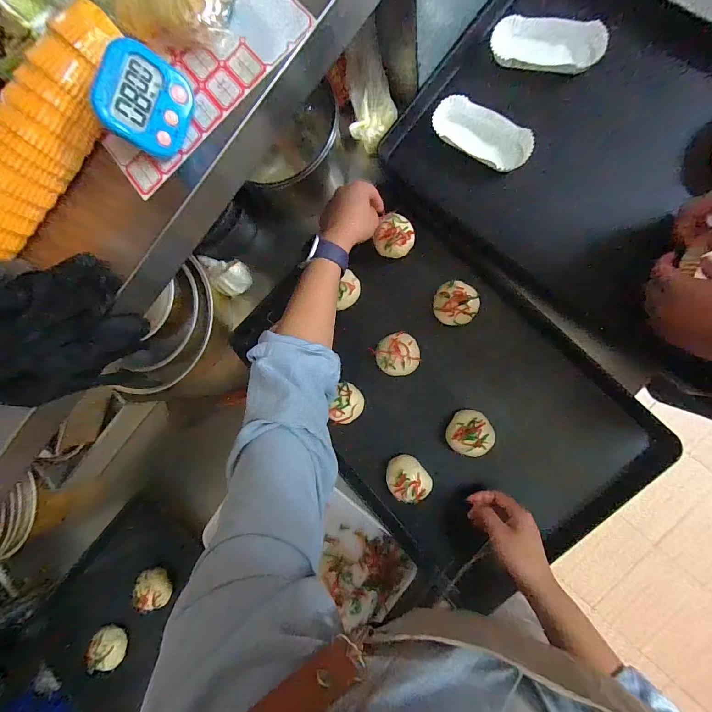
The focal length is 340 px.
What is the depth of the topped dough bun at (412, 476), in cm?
53.3
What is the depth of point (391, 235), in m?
0.538
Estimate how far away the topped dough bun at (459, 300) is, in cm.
52.5
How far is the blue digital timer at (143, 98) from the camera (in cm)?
27.0
